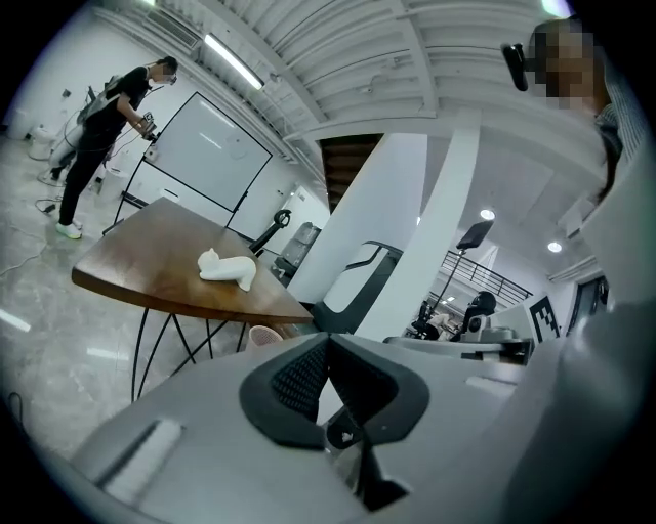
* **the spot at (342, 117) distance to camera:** 179 centimeters
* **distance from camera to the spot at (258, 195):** 346 centimeters
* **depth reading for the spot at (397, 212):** 224 centimeters
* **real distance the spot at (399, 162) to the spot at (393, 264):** 158 centimeters
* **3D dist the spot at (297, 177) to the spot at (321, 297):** 359 centimeters
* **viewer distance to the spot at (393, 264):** 128 centimeters
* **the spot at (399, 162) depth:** 184 centimeters
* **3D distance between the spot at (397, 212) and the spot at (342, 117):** 168 centimeters
